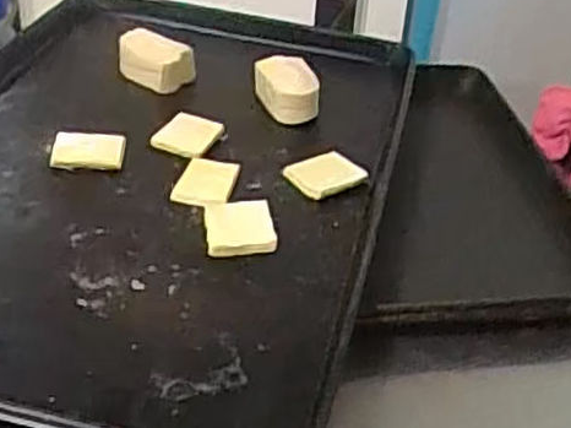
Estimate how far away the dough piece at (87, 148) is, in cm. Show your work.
Endpoints: (51, 150), (124, 153)
Real size: about 6.3 cm
Size in pixels = sqrt((124 - 51)^2 + (153 - 150)^2) = 73 px
Focal length: about 860 px
Distance from the camera = focal length * real size / size in pixels = 860 * 6.3 / 73 = 74.2 cm
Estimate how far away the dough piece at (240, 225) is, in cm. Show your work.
Endpoints: (204, 228), (275, 228)
Real size: about 5.6 cm
Size in pixels = 275 - 204 = 71 px
Distance from the camera = focal length * real size / size in pixels = 860 * 5.6 / 71 = 67.8 cm
